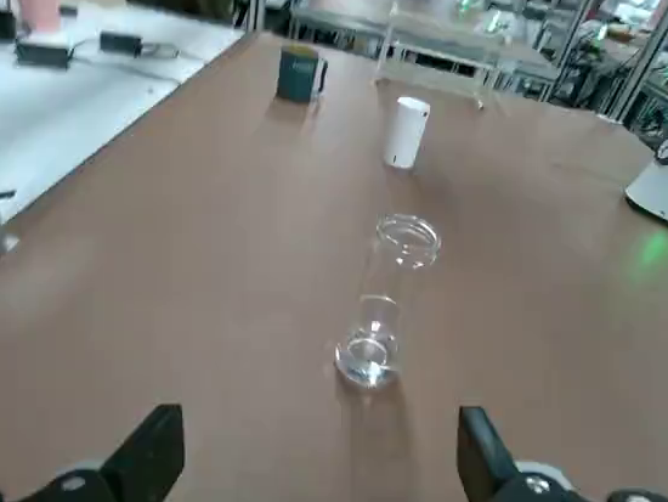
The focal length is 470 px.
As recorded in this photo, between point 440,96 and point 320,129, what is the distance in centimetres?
52.1

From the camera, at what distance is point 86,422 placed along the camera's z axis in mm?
355

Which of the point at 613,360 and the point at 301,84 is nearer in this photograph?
the point at 613,360

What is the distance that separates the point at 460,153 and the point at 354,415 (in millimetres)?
703

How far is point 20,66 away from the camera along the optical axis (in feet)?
2.905

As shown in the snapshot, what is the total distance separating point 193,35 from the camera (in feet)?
4.263

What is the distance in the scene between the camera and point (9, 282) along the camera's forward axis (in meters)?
0.453

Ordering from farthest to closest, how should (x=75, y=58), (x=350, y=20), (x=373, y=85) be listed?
(x=350, y=20)
(x=373, y=85)
(x=75, y=58)

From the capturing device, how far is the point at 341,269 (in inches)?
22.50

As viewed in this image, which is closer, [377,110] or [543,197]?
[543,197]

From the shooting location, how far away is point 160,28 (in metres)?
1.289

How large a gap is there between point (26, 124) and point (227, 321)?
0.498m

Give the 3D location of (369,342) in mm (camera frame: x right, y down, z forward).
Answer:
(35, 88, 454)

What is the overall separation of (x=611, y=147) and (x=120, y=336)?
127.9cm

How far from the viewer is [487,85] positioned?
1.427 meters

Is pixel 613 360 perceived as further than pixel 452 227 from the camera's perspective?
No

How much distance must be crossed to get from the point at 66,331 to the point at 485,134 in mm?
968

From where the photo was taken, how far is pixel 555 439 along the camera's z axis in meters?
0.422

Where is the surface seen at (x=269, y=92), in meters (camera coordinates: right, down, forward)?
(-0.140, -0.342, 1.030)

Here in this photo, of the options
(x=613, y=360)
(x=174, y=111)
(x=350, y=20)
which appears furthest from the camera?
(x=350, y=20)

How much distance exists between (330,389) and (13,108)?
2.247 feet

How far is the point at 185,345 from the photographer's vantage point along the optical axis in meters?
0.432

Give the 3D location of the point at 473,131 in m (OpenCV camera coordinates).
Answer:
(0.328, -0.280, 1.103)
